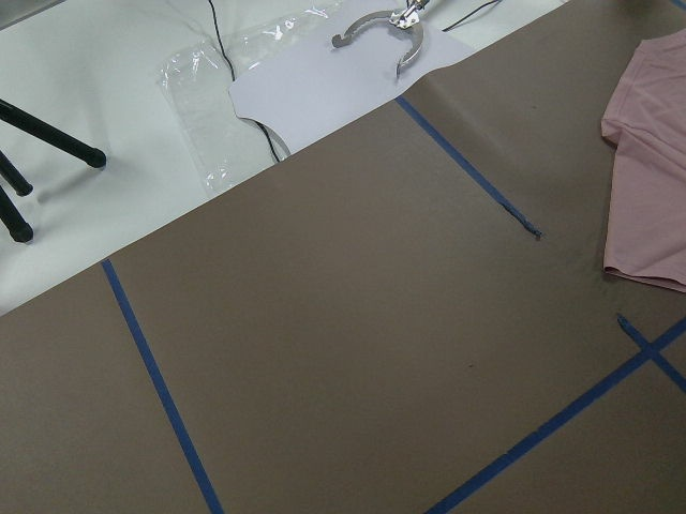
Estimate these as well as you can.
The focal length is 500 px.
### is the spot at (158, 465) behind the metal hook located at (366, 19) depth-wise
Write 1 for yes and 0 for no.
0

